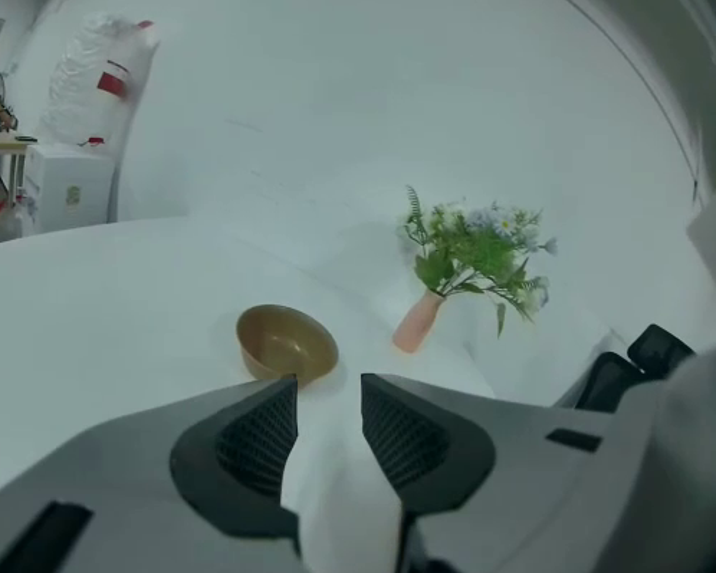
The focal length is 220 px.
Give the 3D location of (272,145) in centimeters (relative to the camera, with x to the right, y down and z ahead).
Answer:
(-21.1, -35.7, 45.4)

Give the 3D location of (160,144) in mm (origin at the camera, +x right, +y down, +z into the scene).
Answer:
(-617, -444, 430)

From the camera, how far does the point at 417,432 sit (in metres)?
0.07

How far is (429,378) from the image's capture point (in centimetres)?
38.5

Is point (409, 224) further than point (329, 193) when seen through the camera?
No

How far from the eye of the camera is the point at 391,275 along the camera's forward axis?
55.9 centimetres

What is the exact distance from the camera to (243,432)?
0.06 metres

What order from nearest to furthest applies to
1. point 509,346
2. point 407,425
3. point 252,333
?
point 407,425
point 252,333
point 509,346

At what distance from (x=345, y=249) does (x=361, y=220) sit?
3.24 inches

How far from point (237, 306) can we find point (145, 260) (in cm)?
18.6

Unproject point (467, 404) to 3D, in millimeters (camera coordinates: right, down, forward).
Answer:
(43, 45, 76)

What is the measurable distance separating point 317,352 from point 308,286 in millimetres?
254

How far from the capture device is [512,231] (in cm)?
26.3

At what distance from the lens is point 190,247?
37.1 centimetres

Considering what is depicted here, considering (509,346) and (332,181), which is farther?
(509,346)

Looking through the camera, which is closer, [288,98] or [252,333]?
[252,333]

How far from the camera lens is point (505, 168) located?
46.9cm

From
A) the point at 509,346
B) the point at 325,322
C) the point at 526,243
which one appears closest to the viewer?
the point at 526,243

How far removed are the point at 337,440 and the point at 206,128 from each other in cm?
76.1

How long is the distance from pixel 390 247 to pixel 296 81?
0.50m

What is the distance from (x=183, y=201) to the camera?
1.623 ft

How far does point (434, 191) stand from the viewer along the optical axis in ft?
1.61

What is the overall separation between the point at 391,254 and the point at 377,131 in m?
0.31
